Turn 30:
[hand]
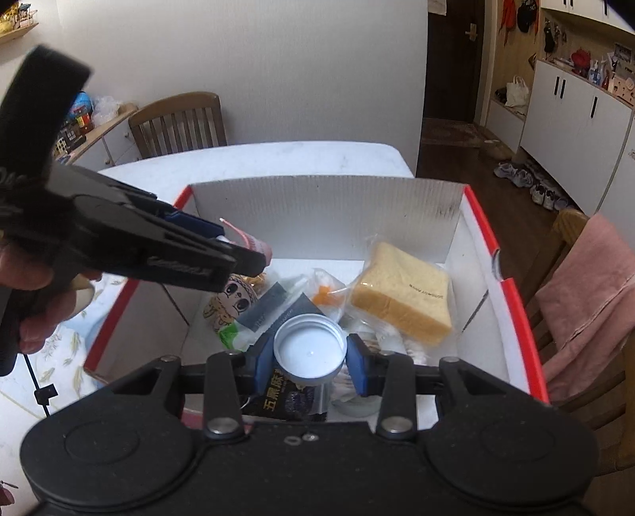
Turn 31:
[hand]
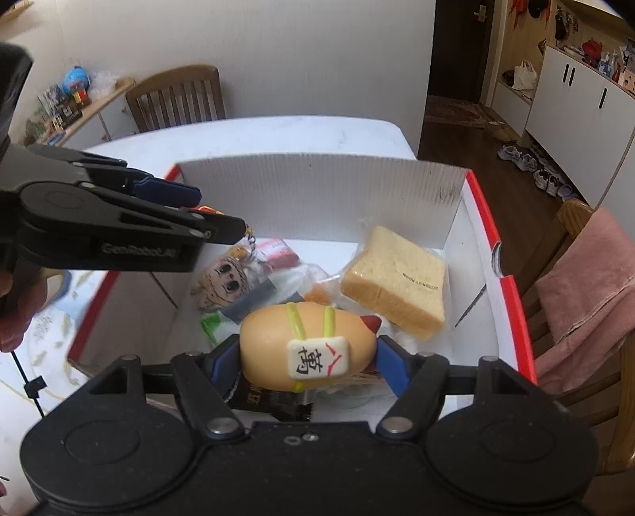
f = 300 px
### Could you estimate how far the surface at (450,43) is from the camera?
176.6 centimetres

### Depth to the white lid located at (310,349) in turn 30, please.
13.8 centimetres

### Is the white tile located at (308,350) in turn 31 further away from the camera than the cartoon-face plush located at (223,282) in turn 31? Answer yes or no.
no

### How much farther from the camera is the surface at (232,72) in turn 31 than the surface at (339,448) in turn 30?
90.1 centimetres

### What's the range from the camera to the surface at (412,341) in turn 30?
20.4 centimetres

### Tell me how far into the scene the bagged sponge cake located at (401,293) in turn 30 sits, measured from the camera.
20.6 centimetres

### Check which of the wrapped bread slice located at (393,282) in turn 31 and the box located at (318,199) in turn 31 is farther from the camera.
the box

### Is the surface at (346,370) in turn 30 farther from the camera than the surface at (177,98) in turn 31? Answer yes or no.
no

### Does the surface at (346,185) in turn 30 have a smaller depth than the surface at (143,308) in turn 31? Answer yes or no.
no

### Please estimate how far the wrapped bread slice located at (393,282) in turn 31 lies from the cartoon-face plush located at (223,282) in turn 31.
14.0 centimetres

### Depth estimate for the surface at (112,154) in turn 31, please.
50.6 centimetres

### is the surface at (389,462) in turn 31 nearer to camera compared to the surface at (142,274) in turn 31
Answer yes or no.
yes

